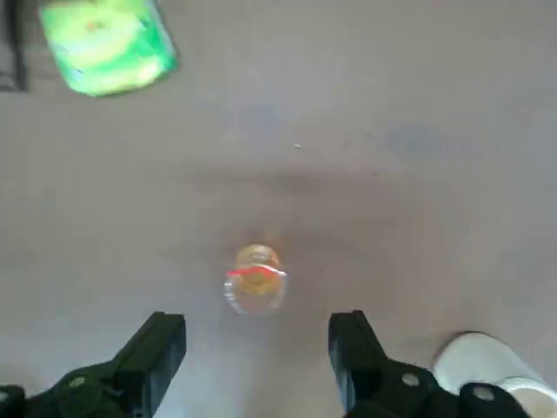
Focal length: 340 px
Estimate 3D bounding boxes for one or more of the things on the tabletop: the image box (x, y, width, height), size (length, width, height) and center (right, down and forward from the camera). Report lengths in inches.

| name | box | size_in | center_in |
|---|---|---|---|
| small clear plastic bottle | [225, 244, 62, 71] | [3.5, 3.2, 3.6] | [-1.2, 3.9, 19.7] |

